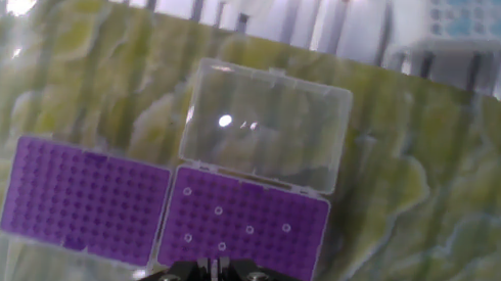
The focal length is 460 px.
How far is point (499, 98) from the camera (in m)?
0.393
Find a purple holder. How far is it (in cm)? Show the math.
Location: (86, 197)
Edge pixels: (9, 183), (158, 219)
Size in pixels = √((158 - 9)² + (219 - 183)²) = 153 px
Physical size ≈ 12.0 cm
Depth = focal length × physical size / size in pixels = 460 × 12.0 / 153 = 36.1 cm
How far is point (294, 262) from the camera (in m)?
0.357
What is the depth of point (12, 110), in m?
0.402
